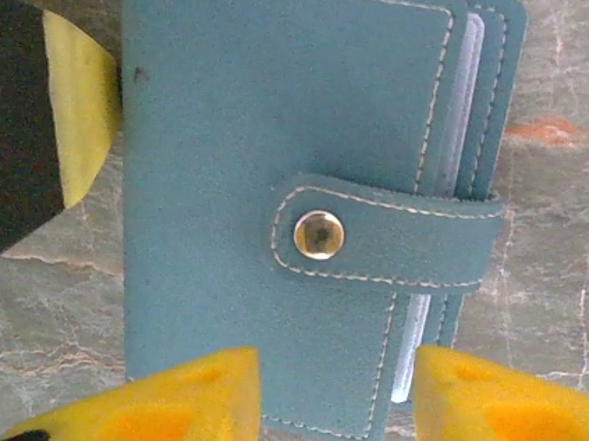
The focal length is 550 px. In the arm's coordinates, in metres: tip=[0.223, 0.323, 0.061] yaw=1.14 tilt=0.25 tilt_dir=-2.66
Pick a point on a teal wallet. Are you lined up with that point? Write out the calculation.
Teal wallet: at (315, 114)
Where the gripper would land: (357, 302)
Offset right in the picture ≈ -0.008 m
Offset up in the picture ≈ 0.039 m
Picture right, in the arm's axes = (cos(yaw), sin(yaw)) = (cos(1.14), sin(1.14)) = (0.418, 0.909)
Picture up, in the arm's axes = (-sin(yaw), cos(yaw)) = (-0.909, 0.418)
Move = offset right * picture right + offset up * picture up = -0.008 * (0.418, 0.909) + 0.039 * (-0.909, 0.418) = (-0.039, 0.009) m
Target = tip + move = (0.223, 0.323) + (-0.039, 0.009) = (0.184, 0.332) m
Distance to move = sqrt((-0.039)^2 + 0.009^2) = 0.040 m
Lined up (within 0.02 m)? 0.040 >= 0.02, so no
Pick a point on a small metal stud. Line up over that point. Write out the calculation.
Small metal stud: at (318, 230)
Where the gripper would land: (357, 302)
Offset right in the picture ≈ -0.007 m
Offset up in the picture ≈ 0.018 m
Picture right, in the arm's axes = (cos(yaw), sin(yaw)) = (cos(1.14), sin(1.14)) = (0.418, 0.909)
Picture up, in the arm's axes = (-sin(yaw), cos(yaw)) = (-0.909, 0.418)
Move = offset right * picture right + offset up * picture up = -0.007 * (0.418, 0.909) + 0.018 * (-0.909, 0.418) = (-0.019, 0.001) m
Target = tip + move = (0.223, 0.323) + (-0.019, 0.001) = (0.204, 0.324) m
Distance to move = sqrt((-0.019)^2 + 0.001^2) = 0.019 m
Lined up before moving (within 0.02 m)? 0.019 < 0.02, so yes
